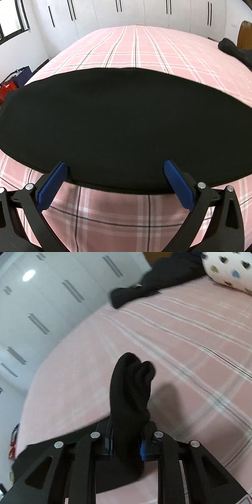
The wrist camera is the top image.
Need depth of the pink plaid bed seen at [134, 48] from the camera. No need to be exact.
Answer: 0.40 metres
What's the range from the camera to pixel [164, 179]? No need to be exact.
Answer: 0.13 metres
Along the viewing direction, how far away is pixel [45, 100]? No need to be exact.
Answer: 0.21 metres
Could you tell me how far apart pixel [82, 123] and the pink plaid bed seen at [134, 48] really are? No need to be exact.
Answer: 0.39 metres
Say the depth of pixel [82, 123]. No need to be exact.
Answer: 0.17 metres
